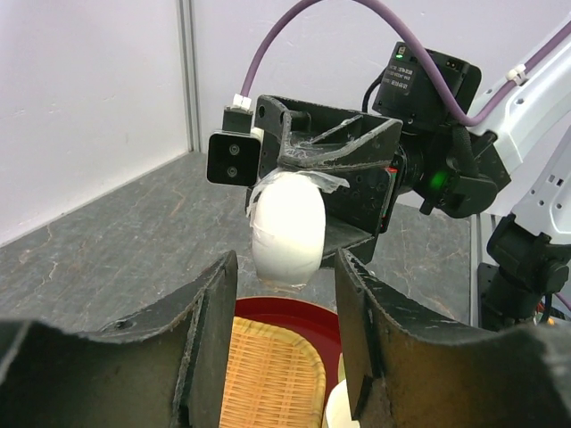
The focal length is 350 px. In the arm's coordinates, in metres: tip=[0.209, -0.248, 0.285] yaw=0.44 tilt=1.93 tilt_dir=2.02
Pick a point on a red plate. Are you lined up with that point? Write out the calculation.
Red plate: at (312, 321)
Where the gripper would land if lowered vertically: (286, 258)
Error right in the picture ≈ 0.041 m
Error up in the picture ≈ 0.209 m, ignoring height (the point only appears below the landing spot because of the viewpoint)
Picture right, in the arm's axes = (cos(yaw), sin(yaw)) = (cos(0.44), sin(0.44)) = (0.905, 0.426)
Picture up, in the arm's axes = (-sin(yaw), cos(yaw)) = (-0.426, 0.905)
Move = error right × picture right + error up × picture up = 0.041 × (0.905, 0.426) + 0.209 × (-0.426, 0.905) = (-0.052, 0.207) m
New position = tip + move = (0.209, -0.248) + (-0.052, 0.207) = (0.157, -0.041) m
Distance to move = √((-0.052)² + 0.207²) = 0.213 m
Lined up (within 0.02 m)? 0.213 ≥ 0.02, so no
